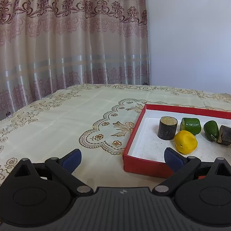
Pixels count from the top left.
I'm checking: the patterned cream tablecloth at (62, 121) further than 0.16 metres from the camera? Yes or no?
Yes.
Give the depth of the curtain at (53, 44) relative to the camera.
It's about 0.73 metres away.
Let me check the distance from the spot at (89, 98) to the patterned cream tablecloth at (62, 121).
My estimate is 0.19 metres.
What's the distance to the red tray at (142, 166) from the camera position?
Depth: 0.16 metres.
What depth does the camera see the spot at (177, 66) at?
Close to 1.12 metres.
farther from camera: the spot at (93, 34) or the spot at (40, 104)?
The spot at (93, 34) lies farther out.
